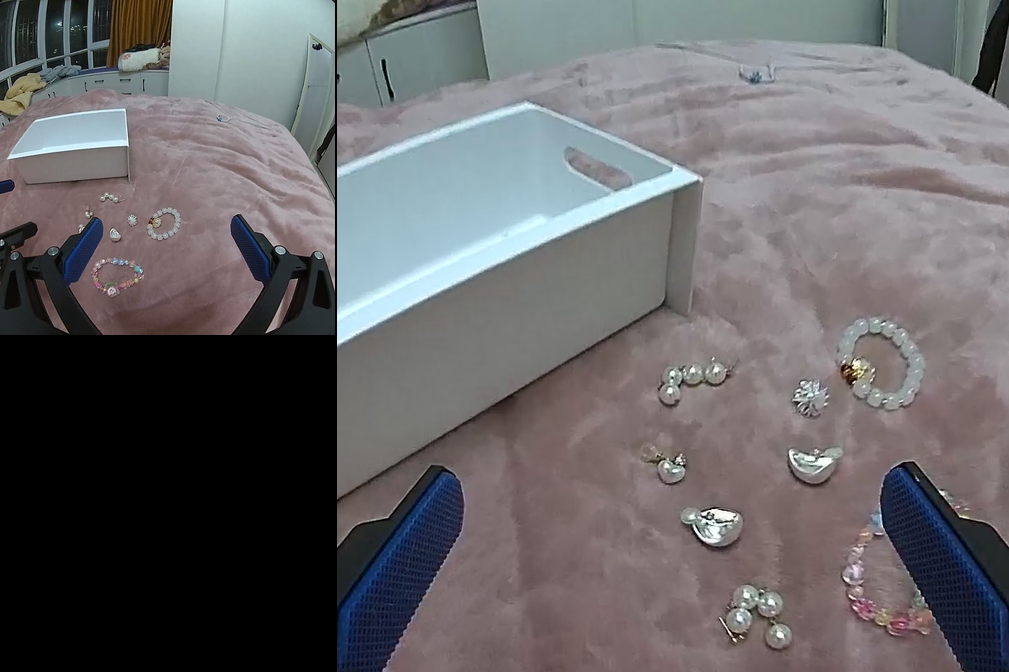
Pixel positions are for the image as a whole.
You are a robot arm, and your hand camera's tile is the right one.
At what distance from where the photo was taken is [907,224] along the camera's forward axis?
1.287ft

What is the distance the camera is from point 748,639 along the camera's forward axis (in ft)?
0.643

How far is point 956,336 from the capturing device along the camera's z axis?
1.012 feet

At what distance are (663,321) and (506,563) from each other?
7.00 inches

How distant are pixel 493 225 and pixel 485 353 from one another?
0.179 meters

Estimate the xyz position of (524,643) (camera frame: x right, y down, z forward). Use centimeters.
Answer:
(-6.3, 13.1, 18.7)

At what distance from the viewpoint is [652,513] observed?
0.781 ft

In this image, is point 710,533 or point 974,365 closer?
point 710,533

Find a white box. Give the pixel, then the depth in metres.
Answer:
[426, 326], 0.205 metres

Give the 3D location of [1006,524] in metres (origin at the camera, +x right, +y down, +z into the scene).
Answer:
(0.177, 0.100, 0.221)

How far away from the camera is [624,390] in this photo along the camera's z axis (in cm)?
28.9

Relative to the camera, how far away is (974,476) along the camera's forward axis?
9.53 inches

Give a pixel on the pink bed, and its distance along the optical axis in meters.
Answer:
(873,182), 0.441 meters

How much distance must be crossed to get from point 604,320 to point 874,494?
181 millimetres

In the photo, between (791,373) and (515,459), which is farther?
(791,373)

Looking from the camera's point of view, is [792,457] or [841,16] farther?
[841,16]

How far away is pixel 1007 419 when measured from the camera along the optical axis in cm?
26.2

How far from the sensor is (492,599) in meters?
0.200

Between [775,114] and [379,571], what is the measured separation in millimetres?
566
